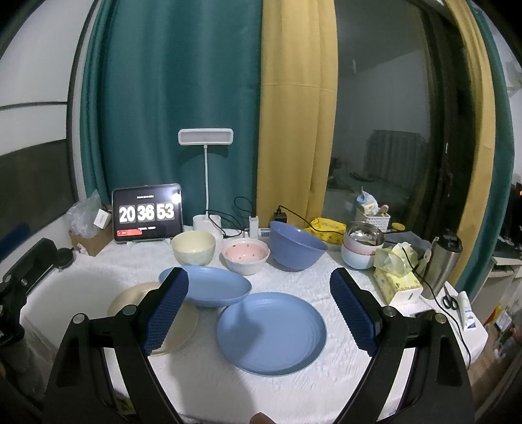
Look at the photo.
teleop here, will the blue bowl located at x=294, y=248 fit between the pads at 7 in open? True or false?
true

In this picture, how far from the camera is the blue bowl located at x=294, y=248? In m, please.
0.433 m

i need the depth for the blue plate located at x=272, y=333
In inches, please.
12.4 in

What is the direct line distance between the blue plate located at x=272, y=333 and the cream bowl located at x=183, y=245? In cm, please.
34.4 cm

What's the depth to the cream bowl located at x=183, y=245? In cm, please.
53.1 cm

